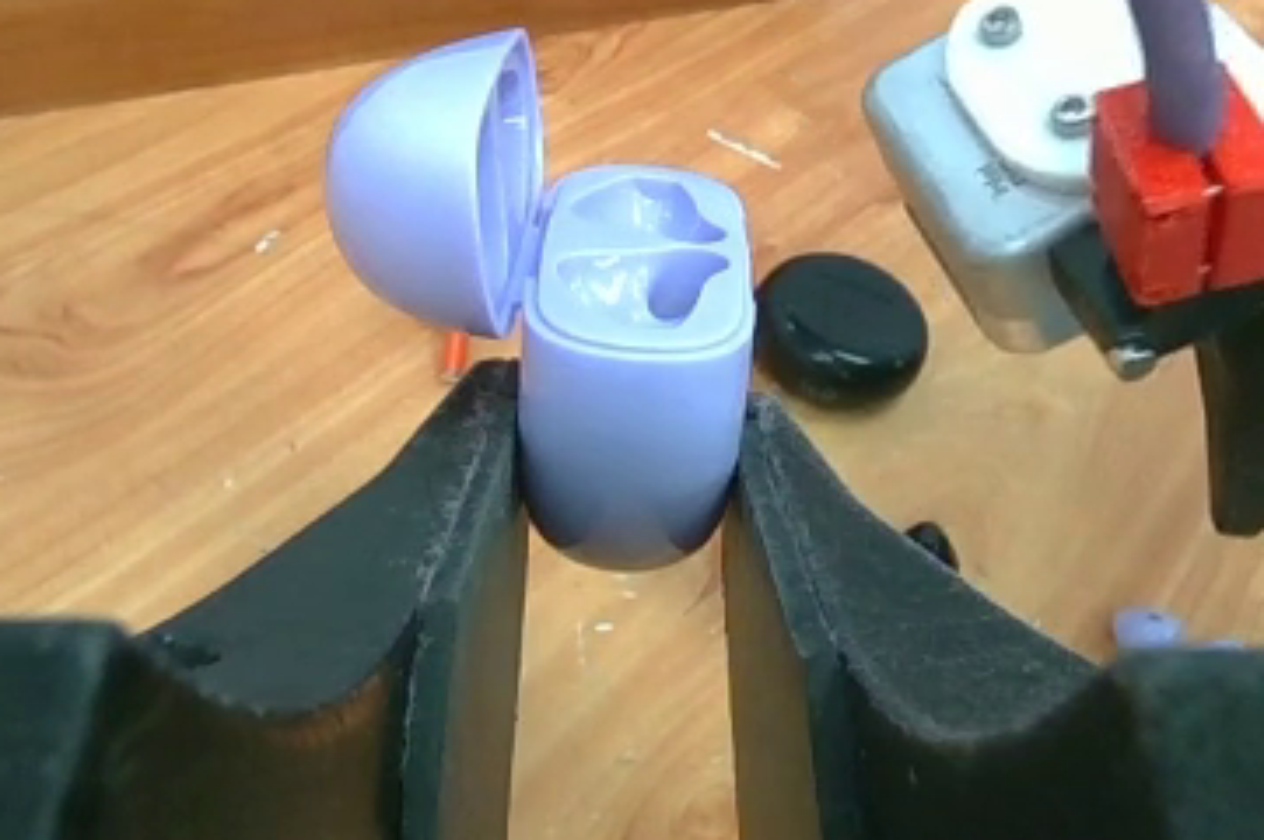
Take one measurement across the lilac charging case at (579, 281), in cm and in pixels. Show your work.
True size ≈ 4.6 cm
Opposite edges: (419, 58), (726, 484)
Size in pixels = √((726 − 419)² + (484 − 58)²) = 525 px
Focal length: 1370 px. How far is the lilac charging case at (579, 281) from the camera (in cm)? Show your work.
Distance from the camera = focal length × true size / size in pixels = 1370 × 4.6 / 525 = 12.0 cm
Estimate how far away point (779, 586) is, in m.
0.091
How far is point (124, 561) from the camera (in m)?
0.293
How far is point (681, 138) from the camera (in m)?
0.442
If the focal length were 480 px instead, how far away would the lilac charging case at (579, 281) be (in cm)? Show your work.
Distance from the camera = focal length × true size / size in pixels = 480 × 4.6 / 525 = 4.2 cm
